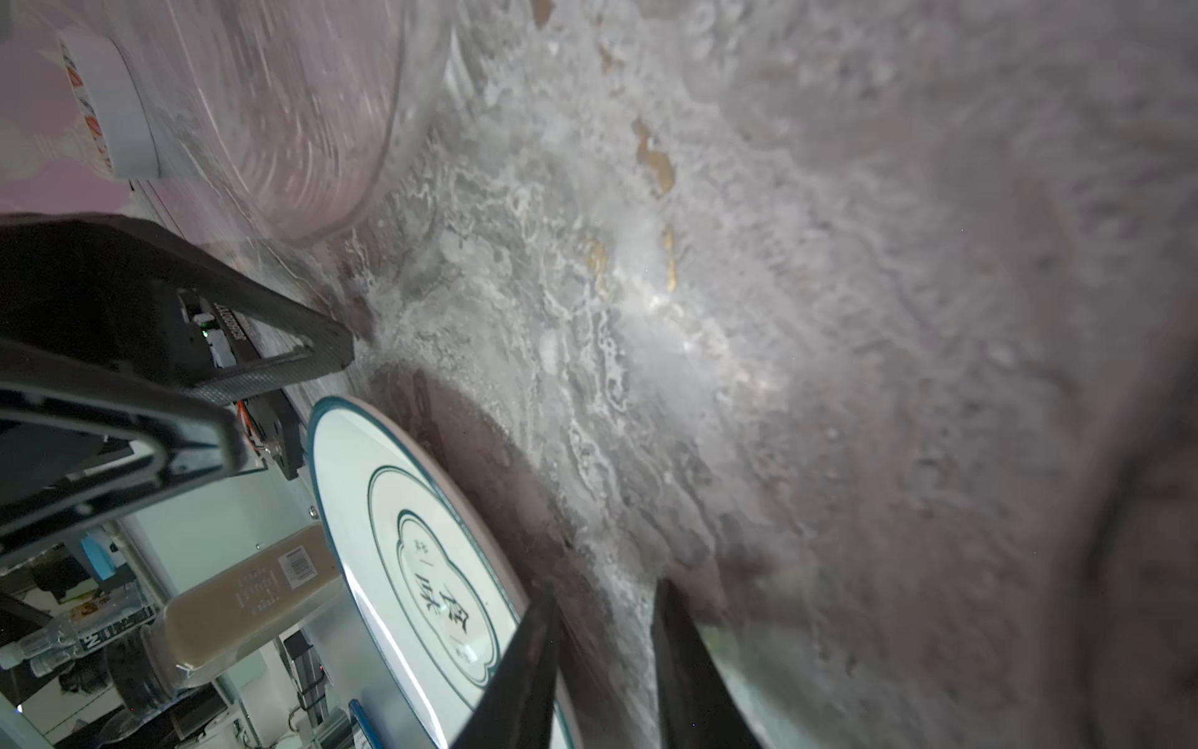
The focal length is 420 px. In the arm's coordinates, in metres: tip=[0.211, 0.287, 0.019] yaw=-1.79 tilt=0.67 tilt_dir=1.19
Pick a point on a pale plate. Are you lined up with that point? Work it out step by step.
Pale plate: at (434, 586)
Spot straight below the gripper: (628, 576)
Gap right in the image ≈ -0.092 m
Gap up in the image ≈ -0.059 m
Image right, in the arm's axes = (cos(yaw), sin(yaw)) = (cos(-1.79), sin(-1.79)) = (-0.217, -0.976)
Image up, in the arm's axes = (-sin(yaw), cos(yaw)) = (0.976, -0.217)
Move = gap right × image right + gap up × image up = -0.092 × (-0.217, -0.976) + (-0.059) × (0.976, -0.217) = (-0.038, 0.103) m
Goal = tip + move = (0.211, 0.287) + (-0.038, 0.103) = (0.173, 0.390) m
Length of the move = √((-0.038)² + 0.103²) = 0.110 m
Lined up (within 0.02 m)? 0.110 ≥ 0.02, so no
